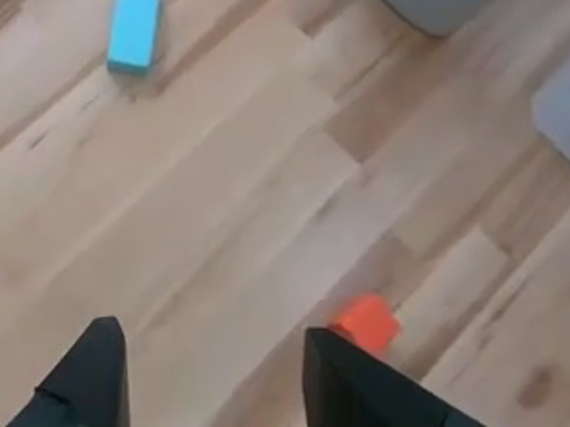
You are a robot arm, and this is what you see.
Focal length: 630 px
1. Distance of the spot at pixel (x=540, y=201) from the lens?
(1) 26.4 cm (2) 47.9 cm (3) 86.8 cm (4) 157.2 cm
2
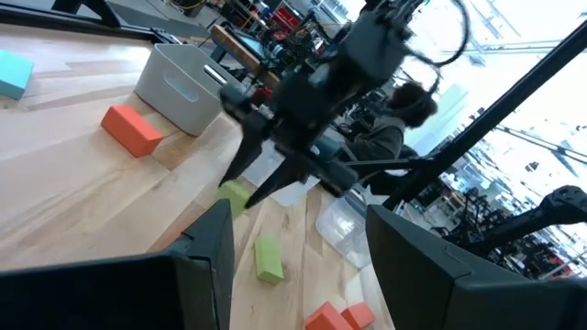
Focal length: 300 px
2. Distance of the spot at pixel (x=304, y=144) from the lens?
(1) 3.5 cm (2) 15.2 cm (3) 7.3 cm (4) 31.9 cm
4
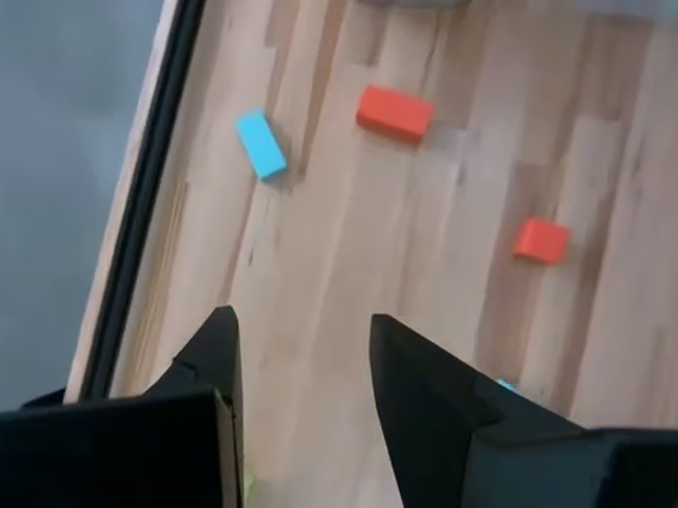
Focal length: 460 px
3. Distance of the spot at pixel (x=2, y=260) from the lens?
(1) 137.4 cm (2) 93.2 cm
1
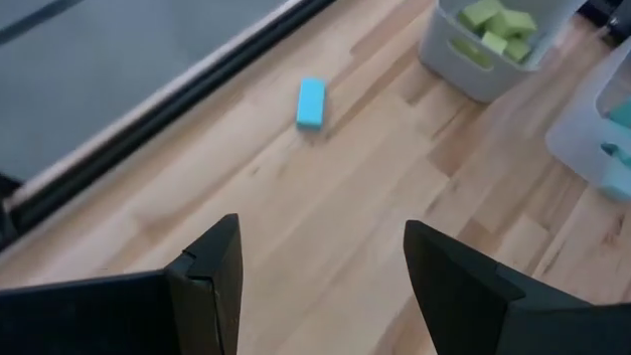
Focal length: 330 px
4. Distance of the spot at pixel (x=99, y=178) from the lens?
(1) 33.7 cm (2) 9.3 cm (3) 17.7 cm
1
